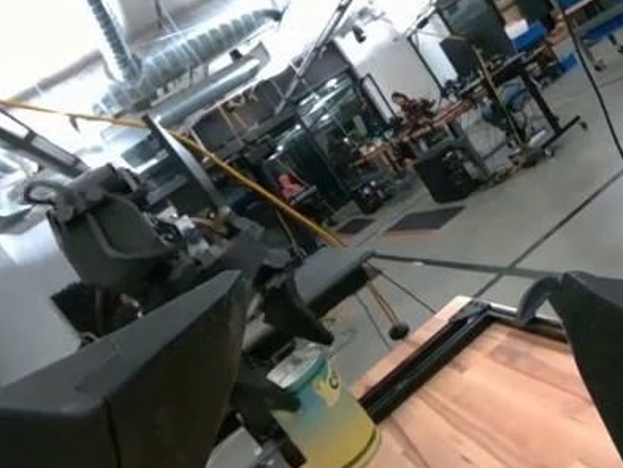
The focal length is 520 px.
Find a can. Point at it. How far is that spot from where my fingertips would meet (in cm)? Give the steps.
Where the fingertips would meet: at (412, 290), depth ≈ 10.9 cm
Can: at (332, 430), depth ≈ 42.7 cm
Forward = object depth - fingertip depth = 42.7 - 10.9 = 31.8 cm
Right of the fingertips ≈ -3.6 cm
Down from the fingertips ≈ 17.1 cm
Straight-line distance = √(forward² + right² + down²) = √(31.8² + (-3.6)² + 17.1²) = 36.3 cm
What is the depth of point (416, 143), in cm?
544.8
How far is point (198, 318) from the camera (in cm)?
8.2
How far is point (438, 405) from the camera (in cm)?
73.1
